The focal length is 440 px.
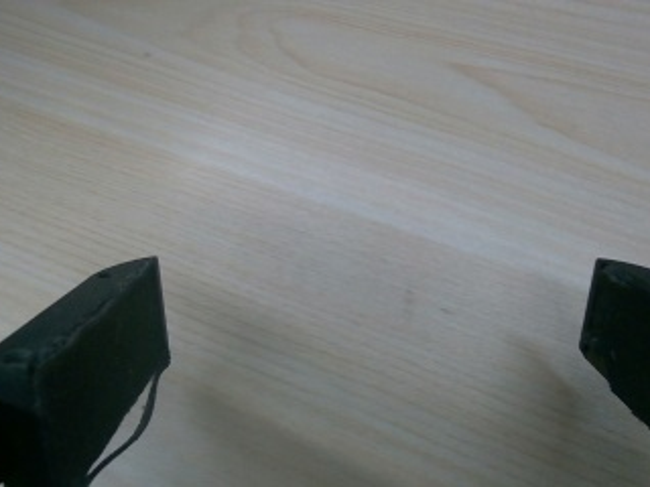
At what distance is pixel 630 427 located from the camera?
0.314 feet

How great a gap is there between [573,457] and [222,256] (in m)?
0.096

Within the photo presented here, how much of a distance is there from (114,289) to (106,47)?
5.23 inches

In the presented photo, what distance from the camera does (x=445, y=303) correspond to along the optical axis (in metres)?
0.112

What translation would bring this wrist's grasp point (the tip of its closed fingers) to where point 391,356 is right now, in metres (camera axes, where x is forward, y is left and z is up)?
(-0.006, -0.005, -0.021)

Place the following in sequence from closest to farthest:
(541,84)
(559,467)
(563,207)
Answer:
1. (559,467)
2. (563,207)
3. (541,84)

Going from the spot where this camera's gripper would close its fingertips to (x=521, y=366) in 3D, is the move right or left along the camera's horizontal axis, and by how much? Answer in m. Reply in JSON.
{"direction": "right", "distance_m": 0.035}

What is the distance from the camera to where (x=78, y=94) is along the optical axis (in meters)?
0.155

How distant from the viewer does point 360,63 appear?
155 millimetres

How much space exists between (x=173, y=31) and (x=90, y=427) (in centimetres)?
15.1

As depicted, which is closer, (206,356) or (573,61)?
(206,356)

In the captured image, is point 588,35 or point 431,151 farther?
point 588,35

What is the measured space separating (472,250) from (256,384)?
2.58 inches

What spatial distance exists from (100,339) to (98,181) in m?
0.086

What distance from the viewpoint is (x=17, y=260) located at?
12.4 cm

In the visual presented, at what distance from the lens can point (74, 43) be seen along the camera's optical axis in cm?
16.8

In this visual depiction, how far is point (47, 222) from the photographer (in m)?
0.130

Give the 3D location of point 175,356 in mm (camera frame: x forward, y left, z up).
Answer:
(109, 37, -28)

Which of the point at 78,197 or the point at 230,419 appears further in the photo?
the point at 78,197

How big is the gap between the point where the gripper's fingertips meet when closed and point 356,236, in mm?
13

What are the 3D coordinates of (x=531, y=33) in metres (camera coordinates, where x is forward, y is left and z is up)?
(0.158, -0.075, 0.076)

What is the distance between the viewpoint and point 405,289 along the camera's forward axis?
11.4 centimetres

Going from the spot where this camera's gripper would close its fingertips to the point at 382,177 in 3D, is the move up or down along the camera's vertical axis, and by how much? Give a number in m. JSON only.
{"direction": "up", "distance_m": 0.026}

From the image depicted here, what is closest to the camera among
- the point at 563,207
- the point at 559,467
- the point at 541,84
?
the point at 559,467

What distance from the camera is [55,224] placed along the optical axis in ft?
0.425

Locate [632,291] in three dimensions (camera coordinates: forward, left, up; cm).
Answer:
(7.3, -5.2, -0.8)
